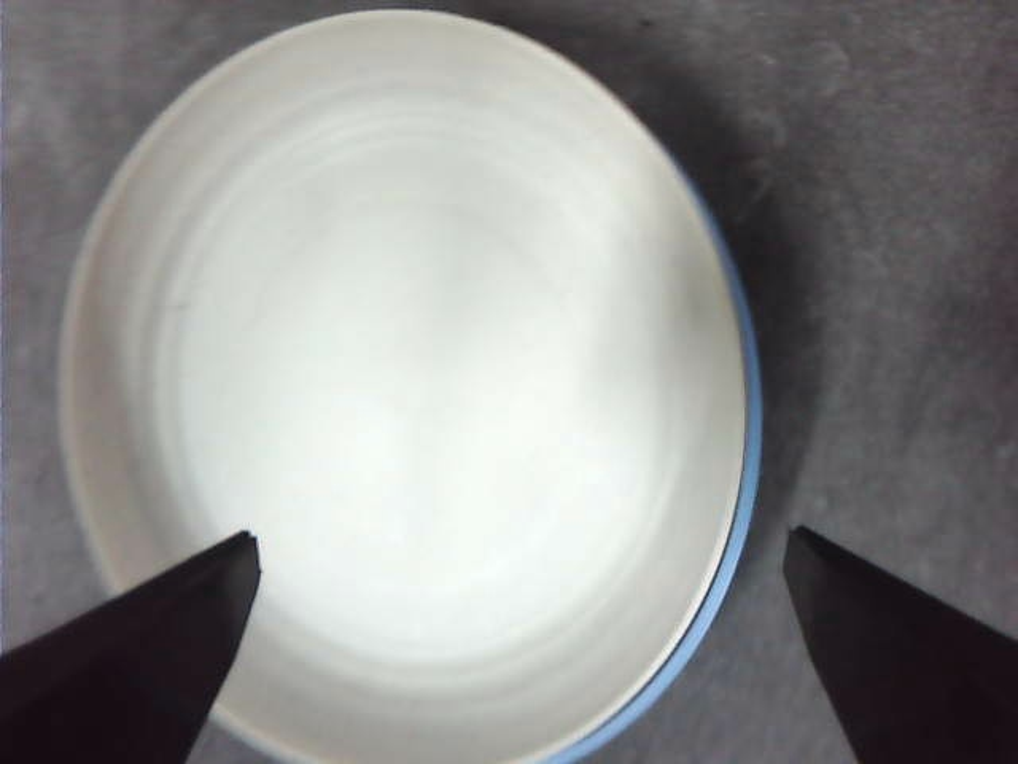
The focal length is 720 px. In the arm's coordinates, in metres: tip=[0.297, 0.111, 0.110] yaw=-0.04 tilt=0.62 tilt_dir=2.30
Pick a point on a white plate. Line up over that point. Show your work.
White plate: at (401, 325)
Spot straight below the gripper: (650, 507)
Error right in the picture ≈ -0.077 m
Error up in the picture ≈ 0.051 m
Picture right, in the arm's axes = (cos(yaw), sin(yaw)) = (cos(-0.04), sin(-0.04)) = (0.999, -0.040)
Picture up, in the arm's axes = (-sin(yaw), cos(yaw)) = (0.040, 0.999)
Move = error right × picture right + error up × picture up = -0.077 × (0.999, -0.040) + 0.051 × (0.040, 0.999) = (-0.075, 0.054) m
Target = tip + move = (0.297, 0.111) + (-0.075, 0.054) = (0.222, 0.165) m
Length of the move = √((-0.075)² + 0.054²) = 0.092 m
Lined up to begin with (within 0.02 m)? 0.092 ≥ 0.02, so no
